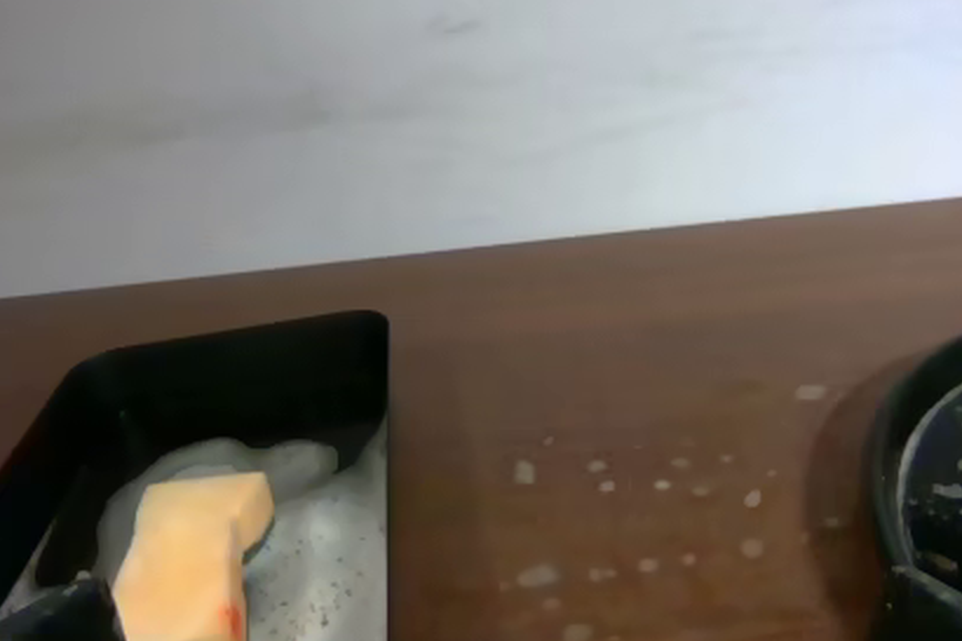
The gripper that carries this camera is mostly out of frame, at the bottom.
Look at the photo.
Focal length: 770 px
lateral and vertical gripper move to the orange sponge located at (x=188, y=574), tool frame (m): 0.12 to the left / 0.14 down
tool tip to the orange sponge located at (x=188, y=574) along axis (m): 0.15
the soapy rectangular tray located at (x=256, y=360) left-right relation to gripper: left
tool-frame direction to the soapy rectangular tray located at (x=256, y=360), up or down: down
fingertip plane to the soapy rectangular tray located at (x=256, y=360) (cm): 33
